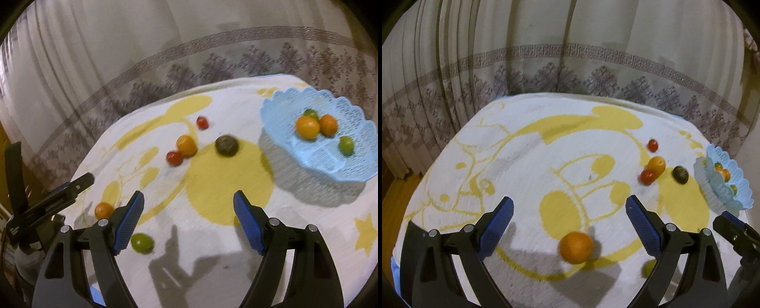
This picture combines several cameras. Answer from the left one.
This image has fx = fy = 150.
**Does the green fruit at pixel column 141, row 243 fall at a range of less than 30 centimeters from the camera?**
Yes.

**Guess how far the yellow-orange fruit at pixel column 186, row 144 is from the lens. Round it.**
25 centimeters.

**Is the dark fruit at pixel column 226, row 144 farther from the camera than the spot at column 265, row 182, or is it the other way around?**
The dark fruit at pixel column 226, row 144.

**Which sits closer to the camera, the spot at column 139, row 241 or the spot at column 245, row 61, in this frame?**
The spot at column 139, row 241.

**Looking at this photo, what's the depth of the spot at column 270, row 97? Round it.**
28 centimeters.

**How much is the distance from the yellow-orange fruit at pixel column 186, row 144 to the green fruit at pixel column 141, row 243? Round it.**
17 centimeters.

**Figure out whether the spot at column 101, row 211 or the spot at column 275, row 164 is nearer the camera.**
The spot at column 275, row 164.

